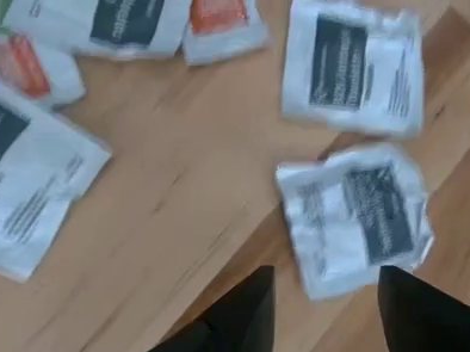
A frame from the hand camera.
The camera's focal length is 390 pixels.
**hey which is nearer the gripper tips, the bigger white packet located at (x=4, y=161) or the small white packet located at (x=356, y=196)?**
small white packet

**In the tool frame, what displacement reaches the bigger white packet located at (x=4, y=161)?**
left: 10.6 cm, up: 2.8 cm, forward: 2.7 cm

